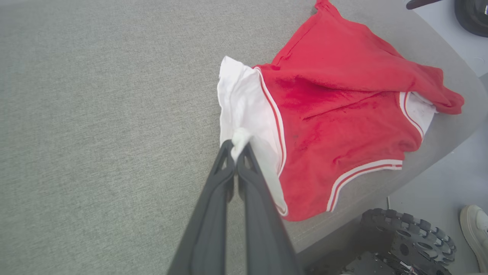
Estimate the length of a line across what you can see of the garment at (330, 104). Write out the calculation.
Actual size ≈ 22.9 cm
Opposite edges: (283, 47), (384, 169)
Apparent size = √((384 − 283)² + (169 − 47)²) = 158 px
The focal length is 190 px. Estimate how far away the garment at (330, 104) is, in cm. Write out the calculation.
Depth = focal length × actual size / apparent size = 190 × 22.9 / 158 = 27.5 cm
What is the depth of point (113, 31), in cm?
26.3
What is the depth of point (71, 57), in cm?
23.3
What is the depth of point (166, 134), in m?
0.211
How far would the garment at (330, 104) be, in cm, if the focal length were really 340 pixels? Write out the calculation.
Depth = focal length × actual size / apparent size = 340 × 22.9 / 158 = 49.3 cm
